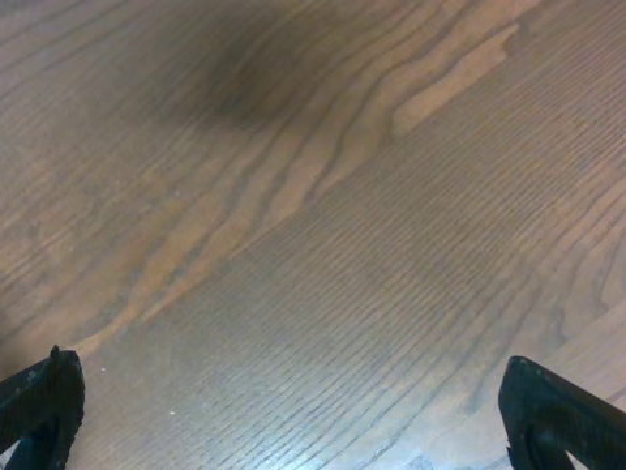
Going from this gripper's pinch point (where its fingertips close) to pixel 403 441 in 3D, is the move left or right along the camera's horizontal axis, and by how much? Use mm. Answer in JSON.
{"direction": "right", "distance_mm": 65}

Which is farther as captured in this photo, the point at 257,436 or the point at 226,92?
the point at 226,92

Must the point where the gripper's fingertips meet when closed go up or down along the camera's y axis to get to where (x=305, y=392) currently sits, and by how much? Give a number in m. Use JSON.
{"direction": "down", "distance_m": 0.071}

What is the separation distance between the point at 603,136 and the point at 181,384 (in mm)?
340

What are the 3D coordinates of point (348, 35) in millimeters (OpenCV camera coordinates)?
(26, -145, 309)

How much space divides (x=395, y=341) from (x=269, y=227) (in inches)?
4.54

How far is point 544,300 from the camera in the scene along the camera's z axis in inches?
11.56

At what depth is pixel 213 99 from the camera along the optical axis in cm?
30.2

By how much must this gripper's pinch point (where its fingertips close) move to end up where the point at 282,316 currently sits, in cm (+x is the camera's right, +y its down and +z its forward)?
(-1.6, 2.1, 19.4)

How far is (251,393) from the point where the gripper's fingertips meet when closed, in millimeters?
205

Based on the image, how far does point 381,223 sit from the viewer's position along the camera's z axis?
0.296 m

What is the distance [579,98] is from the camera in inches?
12.12

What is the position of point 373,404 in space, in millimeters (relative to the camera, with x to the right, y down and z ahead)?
(40, 113, 285)

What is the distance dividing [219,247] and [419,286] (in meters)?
0.140

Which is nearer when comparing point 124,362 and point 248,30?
point 124,362

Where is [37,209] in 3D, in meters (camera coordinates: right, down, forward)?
(-0.198, -0.018, 0.292)

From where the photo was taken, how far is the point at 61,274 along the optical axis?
28.8cm

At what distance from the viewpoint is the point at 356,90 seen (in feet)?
1.000

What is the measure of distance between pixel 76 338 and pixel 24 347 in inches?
1.48

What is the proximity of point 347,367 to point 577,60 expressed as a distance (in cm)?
27.2

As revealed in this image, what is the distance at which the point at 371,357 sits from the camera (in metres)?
0.287

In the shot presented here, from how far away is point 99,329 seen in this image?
11.23 inches

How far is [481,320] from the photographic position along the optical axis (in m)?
0.291

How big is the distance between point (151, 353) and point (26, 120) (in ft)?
0.635

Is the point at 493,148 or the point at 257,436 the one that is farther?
the point at 493,148
